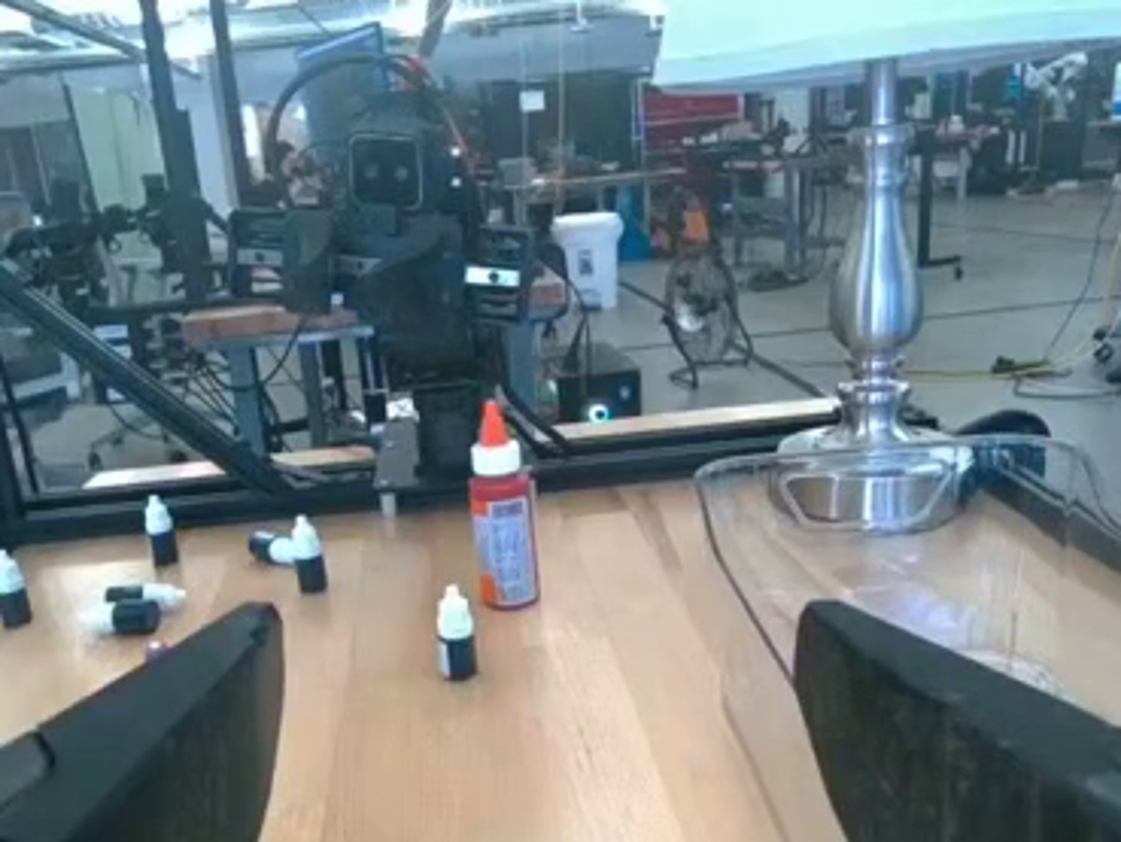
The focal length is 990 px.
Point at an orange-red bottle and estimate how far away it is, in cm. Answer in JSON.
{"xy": [505, 484], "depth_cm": 54.6}
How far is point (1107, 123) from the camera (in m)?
3.68
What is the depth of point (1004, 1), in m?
0.55
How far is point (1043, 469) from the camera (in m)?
0.62
